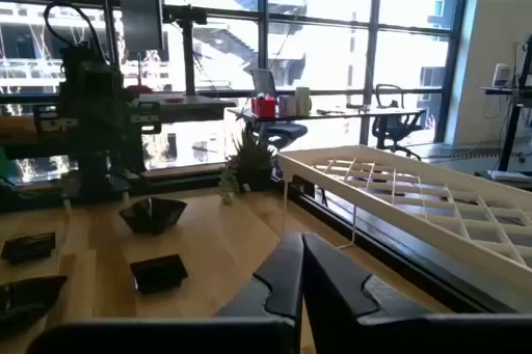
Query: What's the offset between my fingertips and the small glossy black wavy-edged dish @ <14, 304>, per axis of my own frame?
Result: I'd say 0.296 m to the left, 0.195 m down and 0.201 m forward.
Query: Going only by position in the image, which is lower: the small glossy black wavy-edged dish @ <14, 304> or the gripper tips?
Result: In the image, the small glossy black wavy-edged dish @ <14, 304> appears lower than the gripper tips.
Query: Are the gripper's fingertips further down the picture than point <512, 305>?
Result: No.
